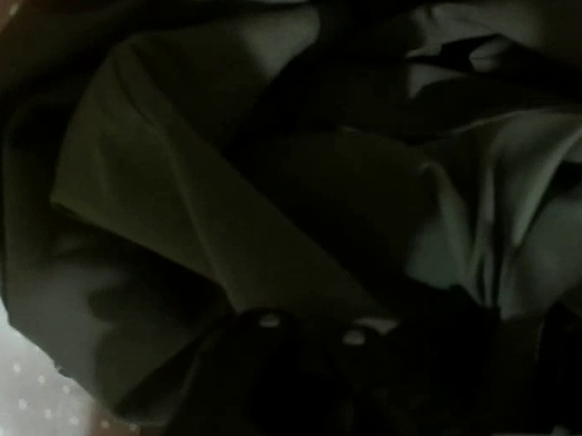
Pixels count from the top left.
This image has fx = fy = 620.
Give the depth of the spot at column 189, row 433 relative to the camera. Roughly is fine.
94 millimeters.

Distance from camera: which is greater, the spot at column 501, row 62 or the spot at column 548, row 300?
The spot at column 501, row 62.

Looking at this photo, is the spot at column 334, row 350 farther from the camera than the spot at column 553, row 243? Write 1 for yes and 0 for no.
0

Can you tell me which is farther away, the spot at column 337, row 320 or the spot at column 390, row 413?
The spot at column 337, row 320.

